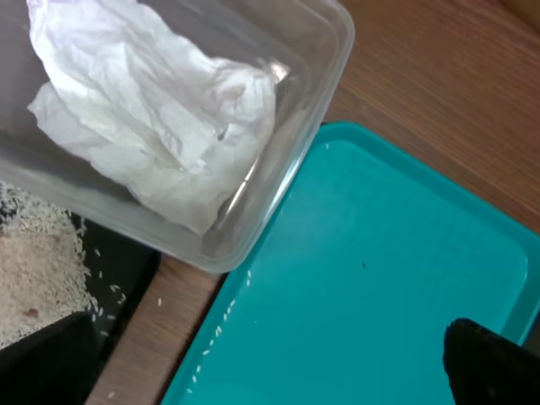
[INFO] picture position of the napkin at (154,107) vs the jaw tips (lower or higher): Higher
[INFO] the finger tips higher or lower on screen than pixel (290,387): Higher
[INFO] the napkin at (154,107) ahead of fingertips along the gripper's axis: 7 in
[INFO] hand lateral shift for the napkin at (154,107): Left: 3 in
